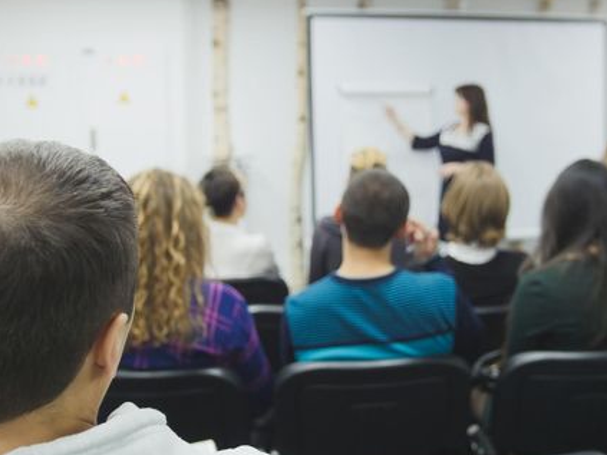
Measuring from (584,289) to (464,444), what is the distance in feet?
1.86

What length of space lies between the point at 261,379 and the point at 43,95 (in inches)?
136

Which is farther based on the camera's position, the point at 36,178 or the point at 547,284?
the point at 547,284

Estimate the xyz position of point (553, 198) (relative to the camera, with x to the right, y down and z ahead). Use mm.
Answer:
(783, -90, 2213)

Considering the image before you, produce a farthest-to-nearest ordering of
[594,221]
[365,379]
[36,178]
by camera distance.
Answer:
[594,221]
[365,379]
[36,178]

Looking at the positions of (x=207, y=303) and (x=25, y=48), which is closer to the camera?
(x=207, y=303)

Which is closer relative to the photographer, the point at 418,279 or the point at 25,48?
the point at 418,279

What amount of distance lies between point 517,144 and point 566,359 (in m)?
4.03

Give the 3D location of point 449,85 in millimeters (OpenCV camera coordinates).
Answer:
(1097, -1065, 5349)

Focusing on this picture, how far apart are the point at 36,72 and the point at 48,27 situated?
0.98 feet

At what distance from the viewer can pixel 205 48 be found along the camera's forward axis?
16.8ft

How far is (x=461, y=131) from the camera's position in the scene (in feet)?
17.4

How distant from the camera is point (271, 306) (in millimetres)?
2731

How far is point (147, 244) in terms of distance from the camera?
1.98 meters

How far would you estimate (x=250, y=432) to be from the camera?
2073 millimetres

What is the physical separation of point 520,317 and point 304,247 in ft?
11.0

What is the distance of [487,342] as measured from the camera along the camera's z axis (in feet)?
8.05

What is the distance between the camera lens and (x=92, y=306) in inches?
26.8

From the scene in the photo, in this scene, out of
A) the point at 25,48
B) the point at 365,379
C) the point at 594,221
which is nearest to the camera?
the point at 365,379

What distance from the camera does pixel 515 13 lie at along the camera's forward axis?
5420 millimetres

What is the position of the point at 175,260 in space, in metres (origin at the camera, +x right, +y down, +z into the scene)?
(-0.34, 0.09, 1.94)

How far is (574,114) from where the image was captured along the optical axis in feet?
18.4

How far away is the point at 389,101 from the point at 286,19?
37.1 inches
